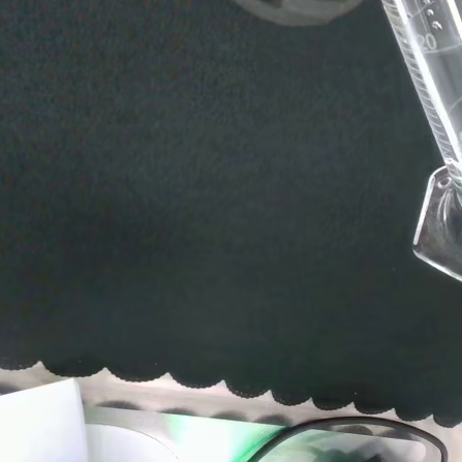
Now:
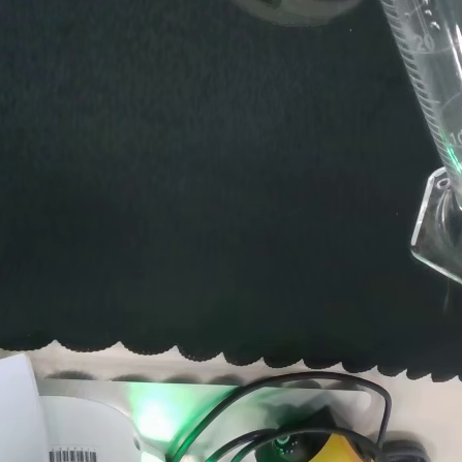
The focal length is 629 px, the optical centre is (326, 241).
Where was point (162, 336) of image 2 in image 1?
[210, 369]
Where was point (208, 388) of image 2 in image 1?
[255, 426]
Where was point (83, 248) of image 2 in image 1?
[135, 275]
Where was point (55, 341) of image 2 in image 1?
[105, 369]
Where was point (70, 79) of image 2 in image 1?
[129, 106]
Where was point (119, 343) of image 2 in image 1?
[167, 374]
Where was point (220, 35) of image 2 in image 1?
[274, 65]
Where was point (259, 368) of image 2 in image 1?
[308, 409]
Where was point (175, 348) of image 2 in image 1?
[222, 383]
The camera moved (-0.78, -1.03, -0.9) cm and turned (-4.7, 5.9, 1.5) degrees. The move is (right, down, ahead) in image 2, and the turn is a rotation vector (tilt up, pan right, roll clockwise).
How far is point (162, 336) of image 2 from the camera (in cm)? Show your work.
In image 1: (210, 369)
Lens distortion: small
Corrected for the turn = (210, 369) rotated by (4.7, -5.9, -1.5) degrees = (146, 322)
Parallax in x = 146 - 162 = -16 px
Pixels from centre = 146 - 326 = -180 px
Depth = (focal length * move right - pixels from centre * move ahead) / parallax = (629 * (-0.78) - (-180) * (-0.9)) / (-16) = (-490.62 - 162) / (-16) = -652.62 / (-16) = 40.8 cm
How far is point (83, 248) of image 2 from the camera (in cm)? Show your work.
In image 1: (135, 275)
Lens distortion: small
Corrected for the turn = (135, 275) rotated by (4.7, -5.9, -1.5) degrees = (62, 230)
Parallax in x = 62 - 83 = -21 px
Pixels from centre = 62 - 326 = -264 px
Depth = (focal length * move right - pixels from centre * move ahead) / parallax = (629 * (-0.78) - (-264) * (-0.9)) / (-21) = (-490.62 - 237.6) / (-21) = -728.22 / (-21) = 34.7 cm
